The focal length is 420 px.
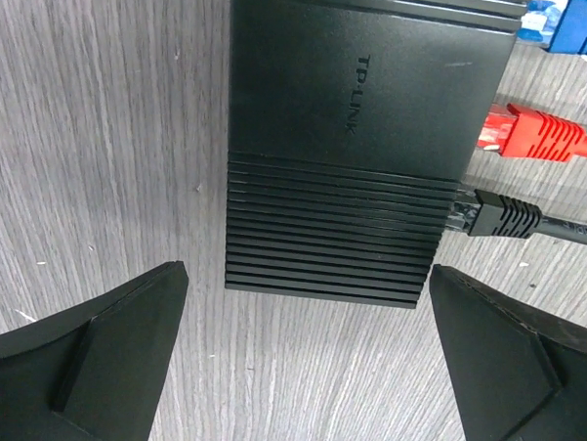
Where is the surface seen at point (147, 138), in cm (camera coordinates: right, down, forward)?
(-4.8, -2.7, 14.1)

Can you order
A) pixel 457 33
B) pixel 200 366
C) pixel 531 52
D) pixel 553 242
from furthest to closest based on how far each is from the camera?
pixel 200 366
pixel 553 242
pixel 531 52
pixel 457 33

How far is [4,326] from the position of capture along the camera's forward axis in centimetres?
20.3

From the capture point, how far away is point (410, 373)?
0.686 ft

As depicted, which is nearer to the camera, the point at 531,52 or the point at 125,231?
the point at 531,52

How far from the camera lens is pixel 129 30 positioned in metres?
0.122

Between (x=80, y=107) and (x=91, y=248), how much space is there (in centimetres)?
6.0

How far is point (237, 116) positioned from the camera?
0.351 feet

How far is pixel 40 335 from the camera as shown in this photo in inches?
3.22

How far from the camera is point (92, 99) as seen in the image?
13.4cm

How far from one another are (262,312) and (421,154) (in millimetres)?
108

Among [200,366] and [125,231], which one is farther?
[200,366]

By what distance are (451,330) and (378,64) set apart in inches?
3.09

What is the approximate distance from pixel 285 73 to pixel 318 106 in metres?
0.011

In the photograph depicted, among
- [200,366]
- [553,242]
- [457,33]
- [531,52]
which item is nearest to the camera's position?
[457,33]

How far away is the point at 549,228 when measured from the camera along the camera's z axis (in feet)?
0.436

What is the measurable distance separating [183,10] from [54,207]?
0.090 m

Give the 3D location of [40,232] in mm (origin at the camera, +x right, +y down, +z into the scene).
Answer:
(-98, 5, 168)

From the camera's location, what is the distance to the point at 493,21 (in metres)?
0.090

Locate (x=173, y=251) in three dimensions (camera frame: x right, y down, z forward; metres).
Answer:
(-0.047, 0.012, 0.170)

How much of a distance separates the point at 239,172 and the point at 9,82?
8.0 centimetres

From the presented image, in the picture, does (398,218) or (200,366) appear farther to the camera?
(200,366)

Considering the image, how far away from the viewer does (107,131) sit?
141 mm
